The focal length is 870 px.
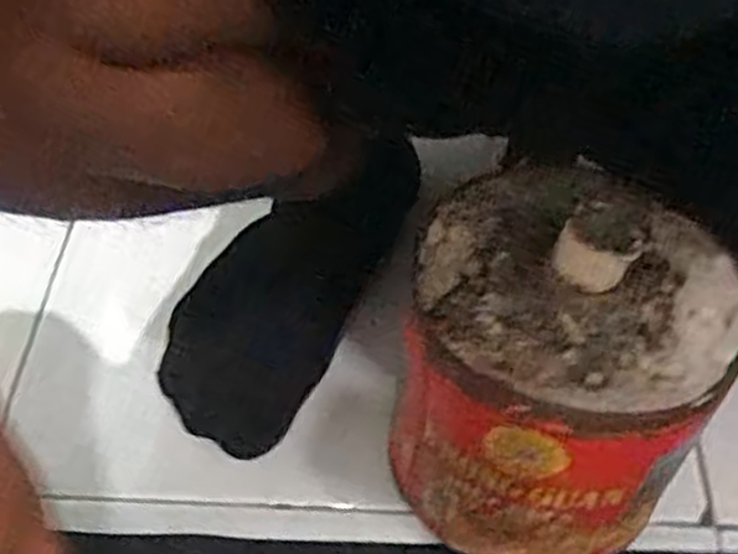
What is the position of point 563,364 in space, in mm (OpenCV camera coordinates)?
(78, 35, 350)

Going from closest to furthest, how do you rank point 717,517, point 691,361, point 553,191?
point 691,361
point 553,191
point 717,517

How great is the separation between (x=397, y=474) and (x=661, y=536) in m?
0.15

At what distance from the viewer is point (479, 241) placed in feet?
1.27

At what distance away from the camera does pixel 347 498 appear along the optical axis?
1.541 feet

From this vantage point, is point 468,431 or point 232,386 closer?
point 468,431

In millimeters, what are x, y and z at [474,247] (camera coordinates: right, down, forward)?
(47, -13, 385)

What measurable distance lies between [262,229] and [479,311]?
23.8cm

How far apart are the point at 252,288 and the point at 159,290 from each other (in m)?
0.06

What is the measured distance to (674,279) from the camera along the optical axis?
380 mm

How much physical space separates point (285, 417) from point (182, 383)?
65 millimetres

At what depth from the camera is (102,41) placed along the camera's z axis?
0.26m

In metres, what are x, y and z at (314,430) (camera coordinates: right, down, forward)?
(-0.031, 0.087, 0.496)

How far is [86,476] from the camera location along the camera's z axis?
474 mm

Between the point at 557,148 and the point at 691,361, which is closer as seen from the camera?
the point at 691,361

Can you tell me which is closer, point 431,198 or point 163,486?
point 163,486

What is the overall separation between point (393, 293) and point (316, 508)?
0.14m

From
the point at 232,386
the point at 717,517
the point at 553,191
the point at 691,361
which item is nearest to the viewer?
the point at 691,361

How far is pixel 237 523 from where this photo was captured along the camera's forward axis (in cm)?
47.5

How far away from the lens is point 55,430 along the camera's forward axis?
494 millimetres

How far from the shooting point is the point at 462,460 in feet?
1.28

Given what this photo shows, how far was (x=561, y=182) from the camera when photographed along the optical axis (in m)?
0.41

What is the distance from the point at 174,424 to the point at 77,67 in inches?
11.03
